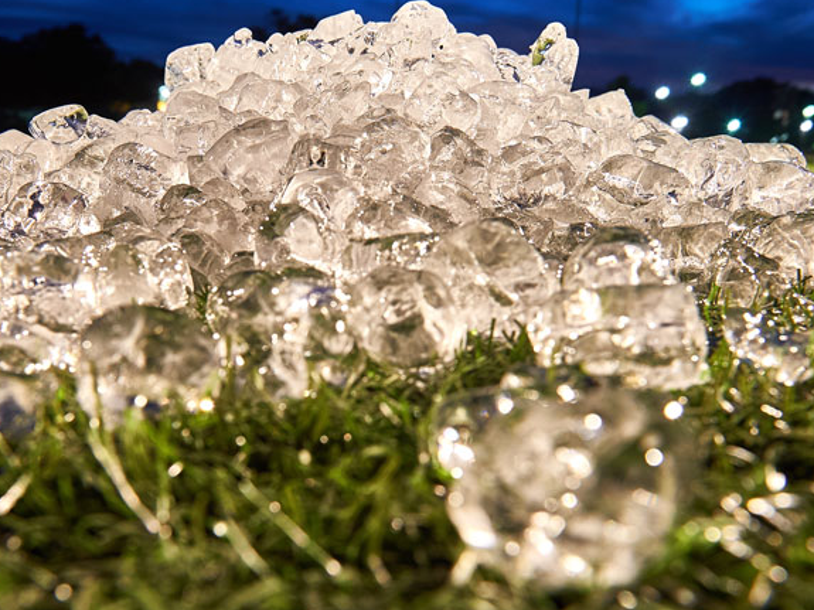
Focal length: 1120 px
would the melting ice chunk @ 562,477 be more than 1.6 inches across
No

